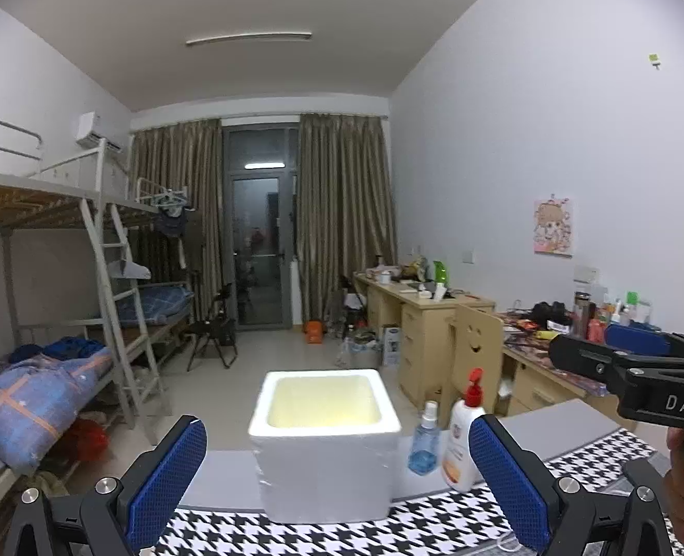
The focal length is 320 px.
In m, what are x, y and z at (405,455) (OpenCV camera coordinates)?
(0.115, 0.308, 0.490)

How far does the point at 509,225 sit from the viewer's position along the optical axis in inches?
72.02

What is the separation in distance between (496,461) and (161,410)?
240.4cm

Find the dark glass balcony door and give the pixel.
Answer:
(257,253)

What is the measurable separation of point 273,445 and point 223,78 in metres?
3.943

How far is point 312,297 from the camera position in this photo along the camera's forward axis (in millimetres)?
3823

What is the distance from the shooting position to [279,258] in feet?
12.901

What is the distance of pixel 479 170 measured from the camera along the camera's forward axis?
2107mm

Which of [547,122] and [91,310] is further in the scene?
[91,310]

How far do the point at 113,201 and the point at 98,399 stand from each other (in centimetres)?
141.0

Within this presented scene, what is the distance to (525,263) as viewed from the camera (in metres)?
1.686

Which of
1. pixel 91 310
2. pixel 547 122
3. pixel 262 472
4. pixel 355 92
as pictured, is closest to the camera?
pixel 262 472

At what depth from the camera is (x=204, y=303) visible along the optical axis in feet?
11.796

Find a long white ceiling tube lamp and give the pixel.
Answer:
[249, 36]

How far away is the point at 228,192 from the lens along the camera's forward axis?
3.718 metres

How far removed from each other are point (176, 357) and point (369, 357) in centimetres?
198.4

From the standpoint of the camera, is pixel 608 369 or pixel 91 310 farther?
pixel 91 310

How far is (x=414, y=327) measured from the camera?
6.656ft

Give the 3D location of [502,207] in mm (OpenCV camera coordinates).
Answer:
(1046, -492, 1887)
